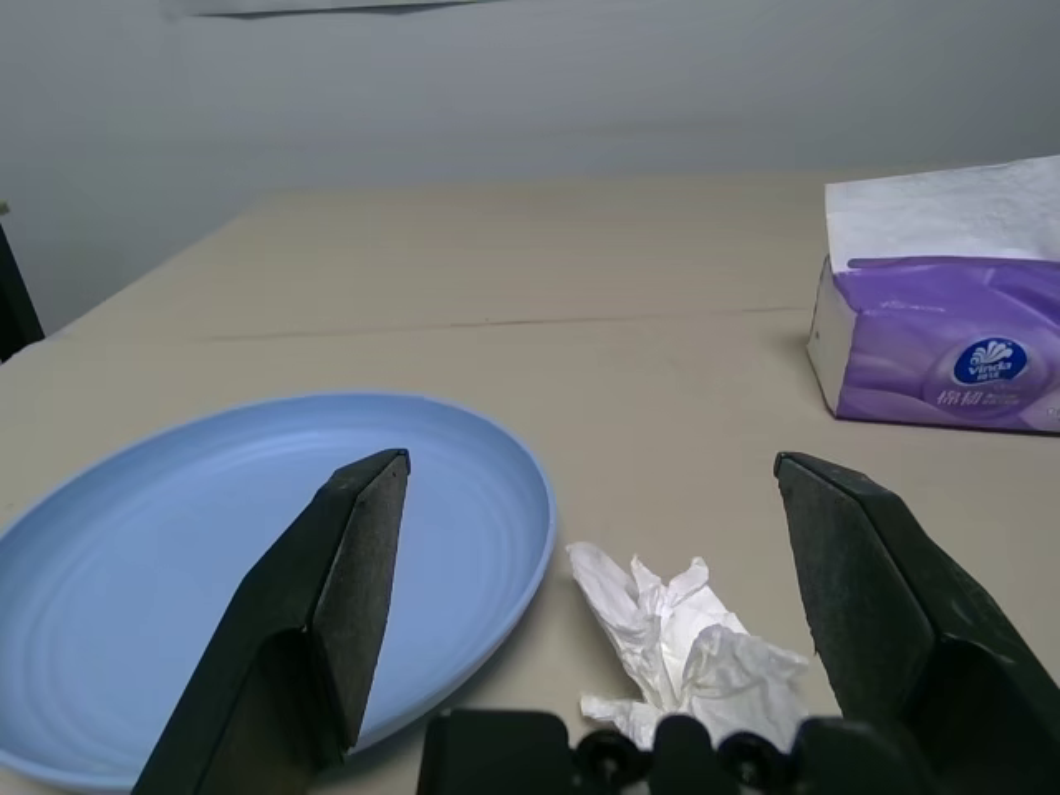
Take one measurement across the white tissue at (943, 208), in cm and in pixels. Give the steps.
Actual span ≈ 4.1 cm
Edges: (942, 170), (946, 253)
Span in pixels = √((946 - 942)² + (253 - 170)²) = 83 px
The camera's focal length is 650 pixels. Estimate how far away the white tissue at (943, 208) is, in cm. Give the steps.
Distance from the camera = focal length · actual span / span in pixels = 650 · 4.1 / 83 = 32.1 cm
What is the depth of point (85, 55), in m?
1.177
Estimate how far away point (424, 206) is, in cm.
85.7
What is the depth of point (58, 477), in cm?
30.1
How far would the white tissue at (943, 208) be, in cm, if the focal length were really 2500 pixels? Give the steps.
Distance from the camera = focal length · actual span / span in pixels = 2500 · 4.1 / 83 = 123.5 cm
